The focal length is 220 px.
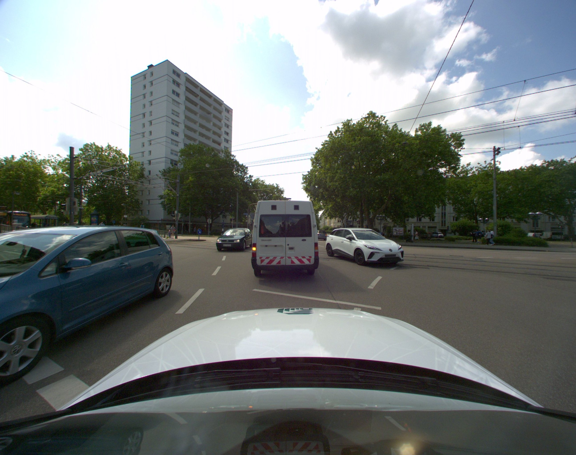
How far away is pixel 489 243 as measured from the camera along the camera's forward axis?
2434 centimetres

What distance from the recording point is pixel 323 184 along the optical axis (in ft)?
103

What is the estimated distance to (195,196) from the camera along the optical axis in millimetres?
47044

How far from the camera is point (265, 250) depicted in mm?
5968

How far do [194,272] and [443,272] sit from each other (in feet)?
27.8

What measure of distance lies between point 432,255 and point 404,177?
17.2 metres

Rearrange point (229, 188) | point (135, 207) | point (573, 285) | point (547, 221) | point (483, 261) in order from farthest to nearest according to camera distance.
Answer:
1. point (547, 221)
2. point (135, 207)
3. point (229, 188)
4. point (483, 261)
5. point (573, 285)

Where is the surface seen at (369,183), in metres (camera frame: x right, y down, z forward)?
(10.18, -5.62, 28.50)

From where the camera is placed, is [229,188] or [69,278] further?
[229,188]

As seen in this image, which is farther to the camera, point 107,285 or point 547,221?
point 547,221

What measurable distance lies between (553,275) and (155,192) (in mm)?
69509

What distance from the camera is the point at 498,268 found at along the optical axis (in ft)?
27.3

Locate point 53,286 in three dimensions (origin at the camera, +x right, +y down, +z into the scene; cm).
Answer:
(-281, 71, 254)

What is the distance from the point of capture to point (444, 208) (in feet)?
234

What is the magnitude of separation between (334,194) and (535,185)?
43365mm

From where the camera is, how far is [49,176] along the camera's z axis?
56979 mm

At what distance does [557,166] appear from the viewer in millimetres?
44487

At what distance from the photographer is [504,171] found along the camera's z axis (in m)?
46.8

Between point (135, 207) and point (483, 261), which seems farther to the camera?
point (135, 207)

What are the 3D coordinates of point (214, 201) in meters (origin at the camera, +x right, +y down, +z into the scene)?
(-17.65, -5.51, 49.01)

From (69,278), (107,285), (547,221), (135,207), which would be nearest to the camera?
(69,278)

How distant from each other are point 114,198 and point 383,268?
62.9 metres

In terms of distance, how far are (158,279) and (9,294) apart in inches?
92.4
